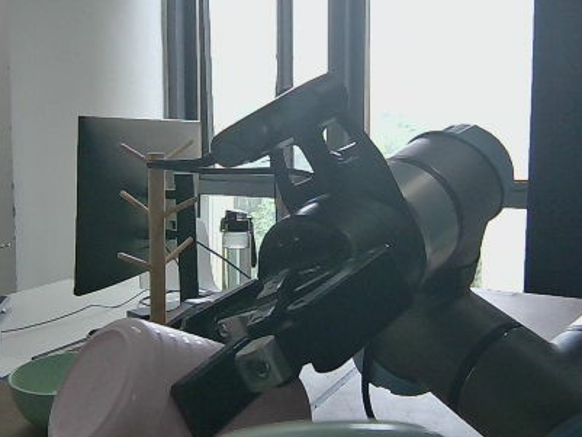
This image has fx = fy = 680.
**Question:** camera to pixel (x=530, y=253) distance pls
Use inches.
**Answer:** Roughly 93.8 in

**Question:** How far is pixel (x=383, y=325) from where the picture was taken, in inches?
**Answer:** Roughly 12.3 in

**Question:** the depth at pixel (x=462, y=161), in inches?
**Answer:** Roughly 18.5 in

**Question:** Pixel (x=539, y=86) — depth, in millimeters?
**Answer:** Roughly 2316 mm

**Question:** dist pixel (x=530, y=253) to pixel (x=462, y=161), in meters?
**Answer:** Roughly 2.050 m

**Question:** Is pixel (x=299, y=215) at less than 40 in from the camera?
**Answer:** Yes

